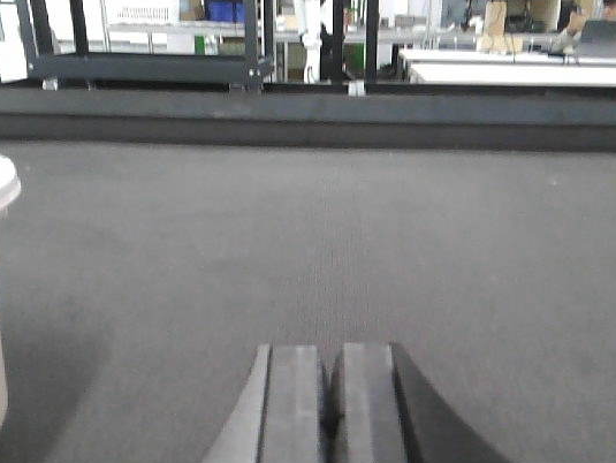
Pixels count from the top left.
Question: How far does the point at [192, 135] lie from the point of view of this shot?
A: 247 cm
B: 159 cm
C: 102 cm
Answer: C

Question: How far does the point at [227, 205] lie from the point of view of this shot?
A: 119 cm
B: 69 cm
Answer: B

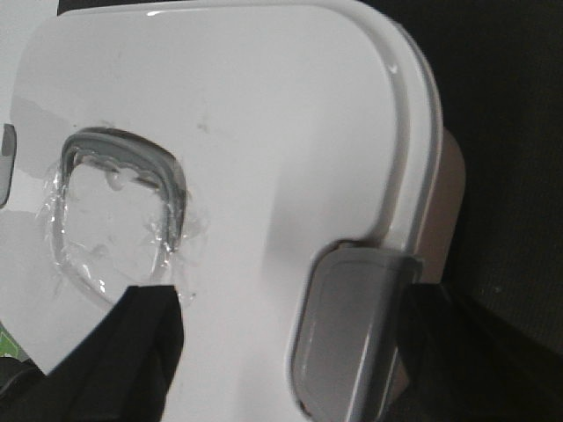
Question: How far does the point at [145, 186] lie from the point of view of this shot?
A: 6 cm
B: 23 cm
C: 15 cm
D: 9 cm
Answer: B

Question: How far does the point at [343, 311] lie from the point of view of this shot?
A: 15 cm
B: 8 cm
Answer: A

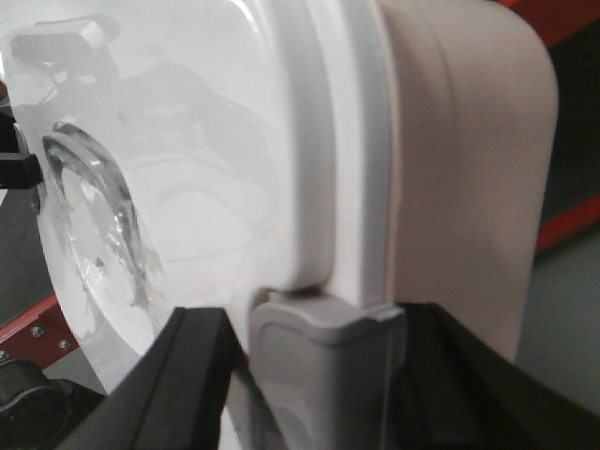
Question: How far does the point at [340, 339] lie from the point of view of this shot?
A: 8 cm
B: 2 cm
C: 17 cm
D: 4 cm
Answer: A

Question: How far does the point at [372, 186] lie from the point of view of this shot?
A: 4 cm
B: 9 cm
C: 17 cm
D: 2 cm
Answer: B

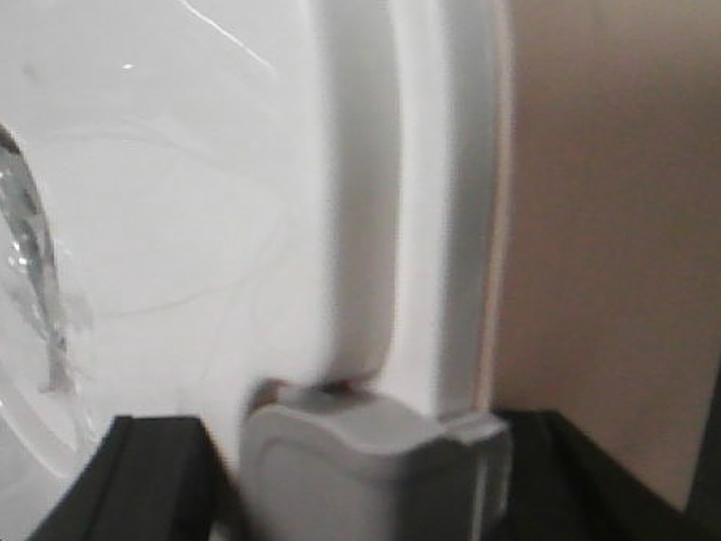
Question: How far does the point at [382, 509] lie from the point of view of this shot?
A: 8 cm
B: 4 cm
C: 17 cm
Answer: A

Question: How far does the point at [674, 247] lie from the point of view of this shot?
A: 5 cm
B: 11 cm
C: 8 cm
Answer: B

